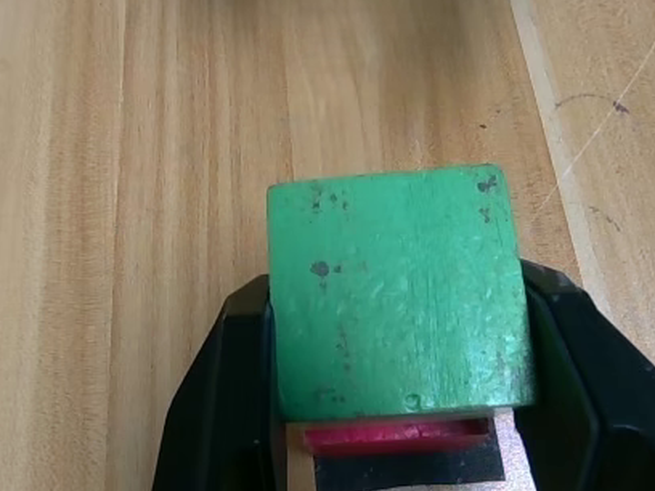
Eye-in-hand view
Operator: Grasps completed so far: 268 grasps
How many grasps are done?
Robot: 268 grasps
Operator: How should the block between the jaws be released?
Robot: Lower it gently, then open slowly
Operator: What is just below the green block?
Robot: A red block-like object
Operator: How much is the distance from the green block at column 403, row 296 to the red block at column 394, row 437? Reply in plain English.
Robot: A straight line from the green block at column 403, row 296 to the red block at column 394, row 437 would be 1.4 in long.
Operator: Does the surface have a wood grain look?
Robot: Yes, it does
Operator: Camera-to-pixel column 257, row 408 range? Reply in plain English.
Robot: Pixel column 257, row 408 lies at roughly 3.3 in from the camera.
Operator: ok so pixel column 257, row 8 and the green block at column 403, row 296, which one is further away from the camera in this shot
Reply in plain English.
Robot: Seen from the camera, of pixel column 257, row 8 and the green block at column 403, row 296 the further one is pixel column 257, row 8.
